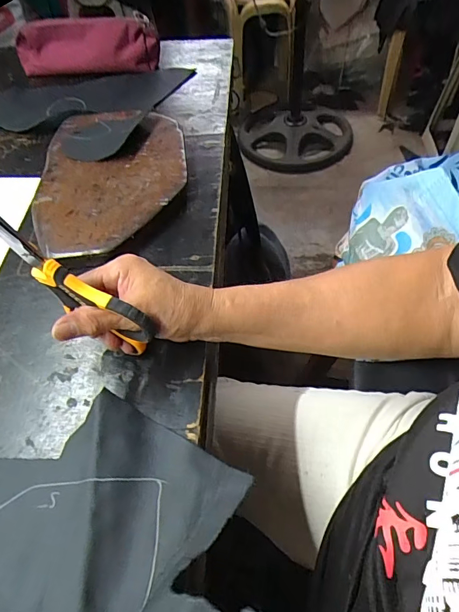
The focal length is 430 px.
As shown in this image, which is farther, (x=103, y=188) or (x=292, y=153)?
(x=292, y=153)

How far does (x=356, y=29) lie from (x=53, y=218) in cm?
164.1

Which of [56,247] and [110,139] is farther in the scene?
[110,139]

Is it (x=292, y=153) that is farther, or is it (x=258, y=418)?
(x=292, y=153)

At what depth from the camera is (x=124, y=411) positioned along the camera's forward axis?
334 mm

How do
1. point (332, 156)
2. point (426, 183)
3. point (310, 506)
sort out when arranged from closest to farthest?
point (310, 506) → point (426, 183) → point (332, 156)

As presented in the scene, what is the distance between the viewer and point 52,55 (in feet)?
2.353

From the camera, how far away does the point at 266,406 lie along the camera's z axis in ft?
1.627

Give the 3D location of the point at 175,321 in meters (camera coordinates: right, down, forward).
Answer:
(-0.042, 0.012, 0.333)

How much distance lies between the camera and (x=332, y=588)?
30.5 cm

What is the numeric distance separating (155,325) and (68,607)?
0.186 m

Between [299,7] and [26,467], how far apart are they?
183.4 centimetres

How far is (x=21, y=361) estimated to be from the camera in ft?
1.248

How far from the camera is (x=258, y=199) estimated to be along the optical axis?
5.286 feet

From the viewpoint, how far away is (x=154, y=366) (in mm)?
370

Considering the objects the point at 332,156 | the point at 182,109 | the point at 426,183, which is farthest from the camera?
the point at 332,156

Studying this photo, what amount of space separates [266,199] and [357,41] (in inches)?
29.31

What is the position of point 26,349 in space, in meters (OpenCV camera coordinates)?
(-0.184, 0.039, 0.388)

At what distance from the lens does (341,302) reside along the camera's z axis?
1.123ft

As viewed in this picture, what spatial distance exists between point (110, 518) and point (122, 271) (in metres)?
0.178

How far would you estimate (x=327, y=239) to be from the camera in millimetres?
1437

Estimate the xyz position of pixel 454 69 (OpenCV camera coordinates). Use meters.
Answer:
(0.728, -0.767, 1.383)

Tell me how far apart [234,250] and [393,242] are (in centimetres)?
49.7
